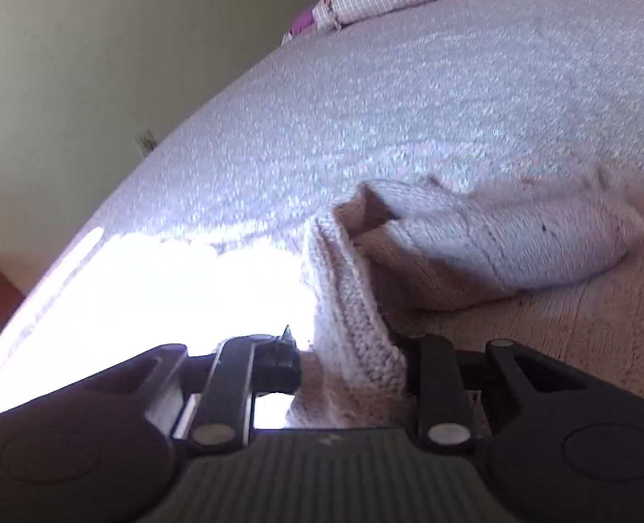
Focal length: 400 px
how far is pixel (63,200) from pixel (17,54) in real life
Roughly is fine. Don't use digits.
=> Two feet.
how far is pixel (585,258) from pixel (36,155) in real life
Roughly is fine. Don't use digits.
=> Five feet.
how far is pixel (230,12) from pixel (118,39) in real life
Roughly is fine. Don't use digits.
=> Two feet.
